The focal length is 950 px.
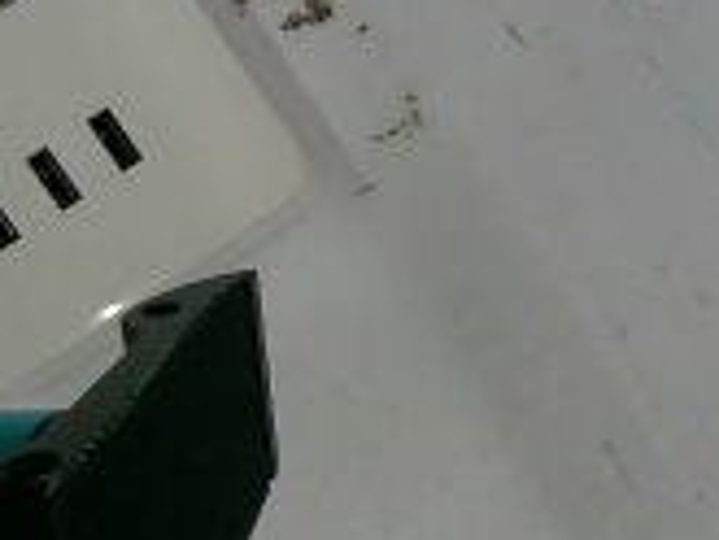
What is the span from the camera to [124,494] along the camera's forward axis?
77mm

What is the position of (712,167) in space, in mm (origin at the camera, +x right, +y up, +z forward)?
(86, 25, 220)

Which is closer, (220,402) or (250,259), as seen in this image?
(220,402)

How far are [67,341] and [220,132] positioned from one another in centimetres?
5.1

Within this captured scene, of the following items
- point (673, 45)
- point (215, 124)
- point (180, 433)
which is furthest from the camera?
point (673, 45)

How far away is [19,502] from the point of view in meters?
0.068

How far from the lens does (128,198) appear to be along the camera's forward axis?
0.652ft

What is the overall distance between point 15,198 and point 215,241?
39 mm

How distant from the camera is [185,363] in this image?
0.288ft

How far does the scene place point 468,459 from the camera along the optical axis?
222 millimetres

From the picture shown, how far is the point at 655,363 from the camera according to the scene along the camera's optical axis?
0.720 feet

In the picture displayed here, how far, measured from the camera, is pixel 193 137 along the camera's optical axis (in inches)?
7.81

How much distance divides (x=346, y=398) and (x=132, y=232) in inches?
2.40

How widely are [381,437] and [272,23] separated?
0.099 m

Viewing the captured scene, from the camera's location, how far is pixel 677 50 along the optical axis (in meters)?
0.221

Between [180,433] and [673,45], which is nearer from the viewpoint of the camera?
[180,433]

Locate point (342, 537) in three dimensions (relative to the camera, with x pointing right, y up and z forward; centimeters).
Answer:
(-0.3, -6.2, 22.4)

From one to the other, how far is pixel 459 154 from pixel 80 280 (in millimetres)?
86

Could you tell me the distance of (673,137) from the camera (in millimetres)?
221

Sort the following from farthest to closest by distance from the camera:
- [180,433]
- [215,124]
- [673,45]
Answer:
[673,45]
[215,124]
[180,433]

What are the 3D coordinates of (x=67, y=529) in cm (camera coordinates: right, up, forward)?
(-1.9, -1.8, 6.9)

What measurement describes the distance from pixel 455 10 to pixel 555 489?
0.116 meters

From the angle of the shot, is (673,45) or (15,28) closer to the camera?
(15,28)
